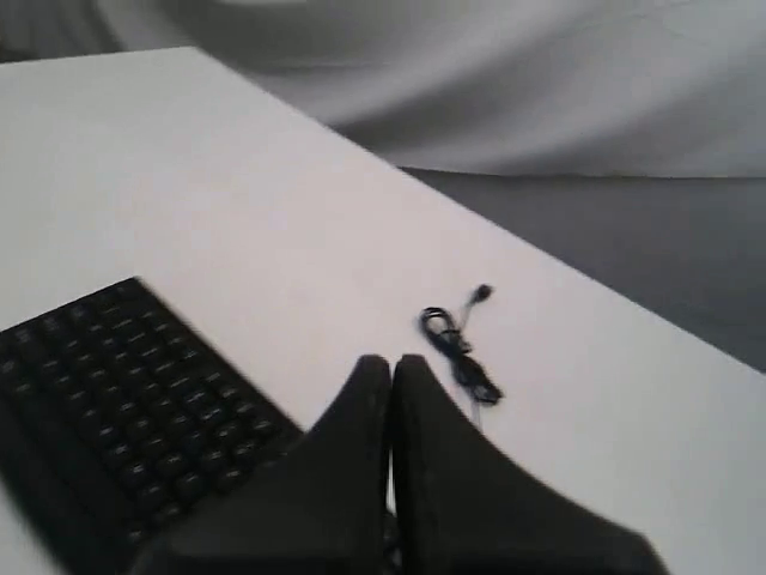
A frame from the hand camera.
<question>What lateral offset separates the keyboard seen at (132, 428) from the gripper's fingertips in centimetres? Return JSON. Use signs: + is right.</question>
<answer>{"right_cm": -16.1}</answer>
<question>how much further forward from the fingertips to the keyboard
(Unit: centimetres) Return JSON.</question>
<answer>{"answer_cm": 22.5}</answer>
